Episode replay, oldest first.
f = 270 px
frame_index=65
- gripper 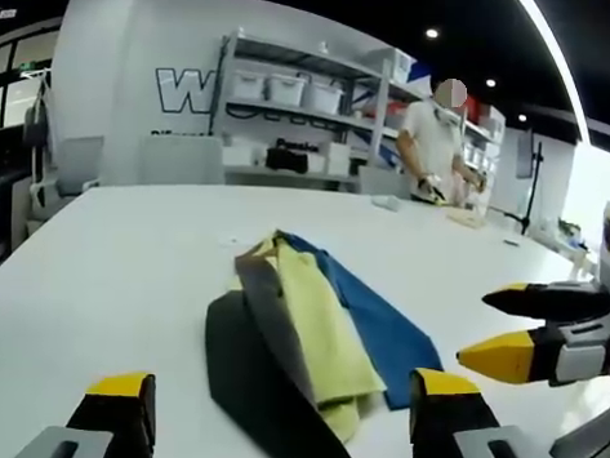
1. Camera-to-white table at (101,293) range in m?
0.28 m
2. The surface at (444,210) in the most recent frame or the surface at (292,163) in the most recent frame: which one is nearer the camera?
the surface at (444,210) in the most recent frame
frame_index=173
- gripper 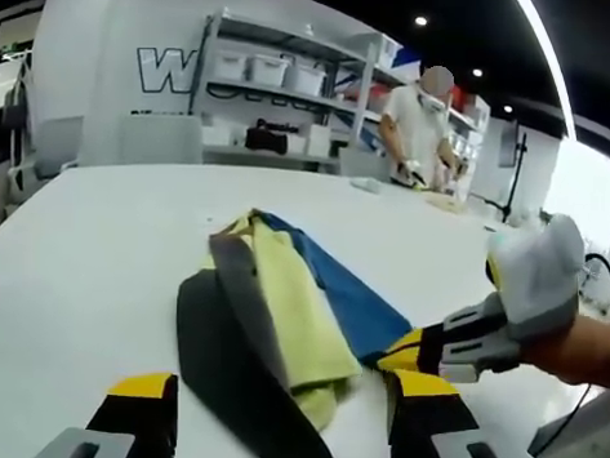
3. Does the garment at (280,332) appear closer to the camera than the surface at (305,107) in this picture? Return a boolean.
true
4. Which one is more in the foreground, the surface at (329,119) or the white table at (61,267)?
the white table at (61,267)
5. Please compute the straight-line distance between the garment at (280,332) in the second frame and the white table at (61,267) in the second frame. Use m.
0.31 m
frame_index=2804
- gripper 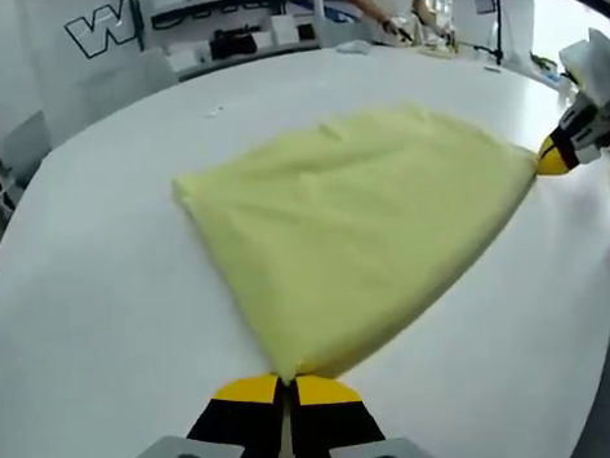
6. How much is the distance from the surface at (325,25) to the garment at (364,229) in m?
1.41 m
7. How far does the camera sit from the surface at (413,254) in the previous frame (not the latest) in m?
0.56 m
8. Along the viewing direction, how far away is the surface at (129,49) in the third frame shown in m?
1.64 m
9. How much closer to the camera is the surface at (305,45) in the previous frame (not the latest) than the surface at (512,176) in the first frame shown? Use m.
1.90 m
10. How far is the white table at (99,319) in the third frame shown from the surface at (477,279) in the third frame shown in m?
0.25 m
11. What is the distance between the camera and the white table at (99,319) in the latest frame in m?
0.14 m
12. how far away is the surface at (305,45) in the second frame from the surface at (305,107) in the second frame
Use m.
0.76 m
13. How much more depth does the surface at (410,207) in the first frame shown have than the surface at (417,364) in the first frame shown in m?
1.06 m
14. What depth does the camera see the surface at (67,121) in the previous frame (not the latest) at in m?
1.36 m
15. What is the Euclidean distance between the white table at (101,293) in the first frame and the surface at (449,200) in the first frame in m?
1.84 m
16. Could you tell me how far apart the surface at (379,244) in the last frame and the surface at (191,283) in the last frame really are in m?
0.12 m
